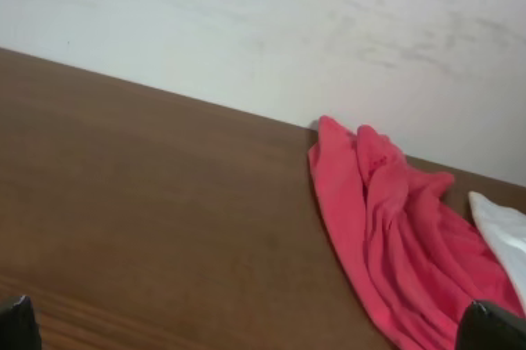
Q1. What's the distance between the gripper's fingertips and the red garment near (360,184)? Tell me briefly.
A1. About 43.1 cm from the red garment.

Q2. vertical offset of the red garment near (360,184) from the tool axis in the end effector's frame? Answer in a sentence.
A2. The gripper should go 16.8 cm down.

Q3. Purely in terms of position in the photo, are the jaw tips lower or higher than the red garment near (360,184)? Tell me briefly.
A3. The jaw tips are lower in the photo.

